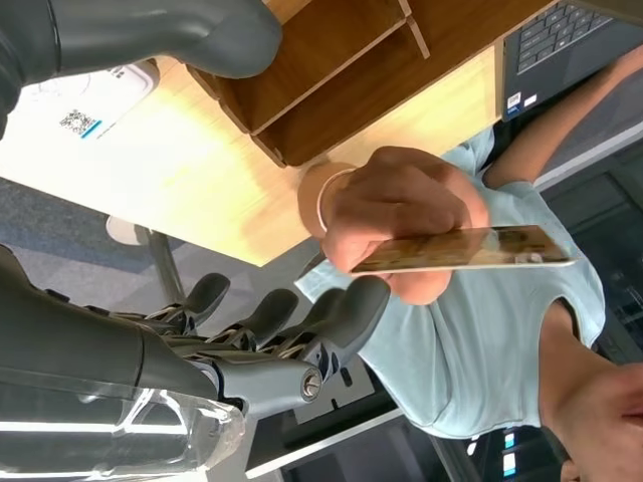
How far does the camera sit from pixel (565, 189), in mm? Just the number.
3568
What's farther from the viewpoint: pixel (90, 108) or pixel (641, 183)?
pixel (641, 183)
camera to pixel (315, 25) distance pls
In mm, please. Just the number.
244
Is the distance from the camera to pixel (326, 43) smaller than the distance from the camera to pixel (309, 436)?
Yes
